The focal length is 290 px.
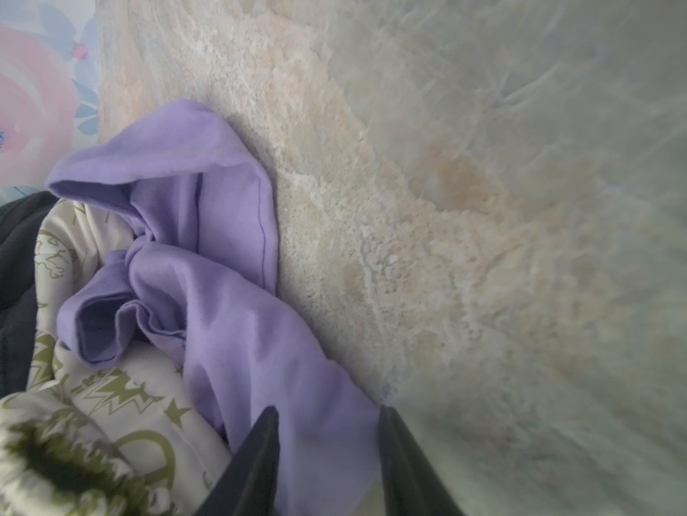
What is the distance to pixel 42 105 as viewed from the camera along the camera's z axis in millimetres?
281

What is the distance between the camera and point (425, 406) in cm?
9.7

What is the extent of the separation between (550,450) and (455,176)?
0.070 m

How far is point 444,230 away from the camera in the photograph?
0.085 m

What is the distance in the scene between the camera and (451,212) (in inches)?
3.27

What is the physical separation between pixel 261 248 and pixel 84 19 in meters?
0.334

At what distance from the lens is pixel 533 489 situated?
80mm

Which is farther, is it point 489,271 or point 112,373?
point 112,373

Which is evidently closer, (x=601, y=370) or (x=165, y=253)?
(x=601, y=370)

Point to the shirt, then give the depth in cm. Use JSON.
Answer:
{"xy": [224, 286], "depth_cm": 12.3}

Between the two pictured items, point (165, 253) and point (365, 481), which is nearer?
point (365, 481)

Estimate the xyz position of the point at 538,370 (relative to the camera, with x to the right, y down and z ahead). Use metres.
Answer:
(0.049, 0.027, 0.075)

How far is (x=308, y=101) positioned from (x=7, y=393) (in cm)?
21.9

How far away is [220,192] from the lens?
0.149 meters

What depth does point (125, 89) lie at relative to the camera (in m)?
0.228

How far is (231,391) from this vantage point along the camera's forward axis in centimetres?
11.3

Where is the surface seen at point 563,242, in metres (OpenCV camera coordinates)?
(0.050, -0.003, 0.069)

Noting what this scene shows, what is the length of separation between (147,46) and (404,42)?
0.203 meters
